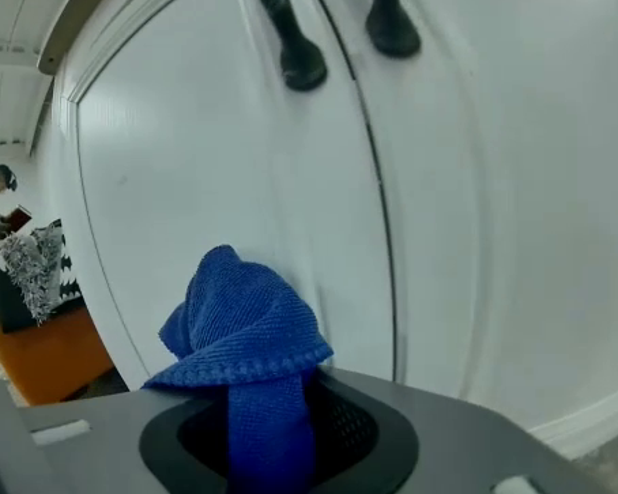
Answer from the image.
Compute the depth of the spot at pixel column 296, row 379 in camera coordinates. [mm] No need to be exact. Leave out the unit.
68
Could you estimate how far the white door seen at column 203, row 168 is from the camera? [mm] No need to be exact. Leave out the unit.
92
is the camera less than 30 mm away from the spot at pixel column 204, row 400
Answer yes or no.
no
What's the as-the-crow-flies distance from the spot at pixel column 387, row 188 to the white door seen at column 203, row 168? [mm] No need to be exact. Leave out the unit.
85
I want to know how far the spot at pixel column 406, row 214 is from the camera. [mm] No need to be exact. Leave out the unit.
74
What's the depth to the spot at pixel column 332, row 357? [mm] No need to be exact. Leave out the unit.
95
